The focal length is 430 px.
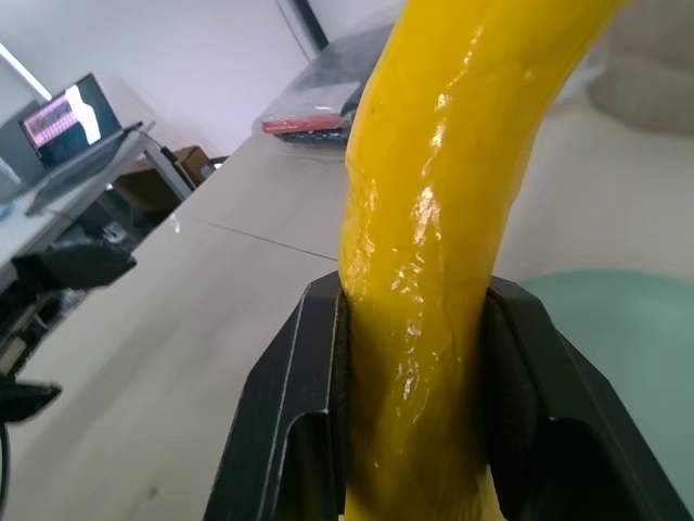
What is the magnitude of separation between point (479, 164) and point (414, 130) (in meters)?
0.011

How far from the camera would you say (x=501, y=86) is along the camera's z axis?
64 mm

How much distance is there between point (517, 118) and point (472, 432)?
0.166 ft

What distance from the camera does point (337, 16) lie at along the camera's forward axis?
85.6cm

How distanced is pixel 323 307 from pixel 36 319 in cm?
23.9

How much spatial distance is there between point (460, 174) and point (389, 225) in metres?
0.013

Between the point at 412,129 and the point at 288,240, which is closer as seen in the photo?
the point at 412,129

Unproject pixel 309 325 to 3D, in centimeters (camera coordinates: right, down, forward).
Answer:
(-0.5, 1.0, 6.7)

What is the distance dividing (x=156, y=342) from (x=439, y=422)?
446mm

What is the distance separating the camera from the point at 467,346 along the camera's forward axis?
0.068 meters

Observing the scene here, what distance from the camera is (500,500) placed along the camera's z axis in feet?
0.213

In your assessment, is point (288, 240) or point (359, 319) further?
point (288, 240)

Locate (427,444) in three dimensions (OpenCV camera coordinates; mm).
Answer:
(13, 29, 66)

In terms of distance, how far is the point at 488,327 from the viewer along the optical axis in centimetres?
7.1

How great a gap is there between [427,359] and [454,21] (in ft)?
0.171

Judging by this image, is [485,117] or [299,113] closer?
[485,117]

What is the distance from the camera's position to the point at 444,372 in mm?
66

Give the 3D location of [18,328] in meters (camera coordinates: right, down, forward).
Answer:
(-0.174, 0.037, 0.228)

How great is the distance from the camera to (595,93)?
0.384 metres

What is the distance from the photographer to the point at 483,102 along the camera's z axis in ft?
0.213

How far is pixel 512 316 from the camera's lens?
6.8 centimetres
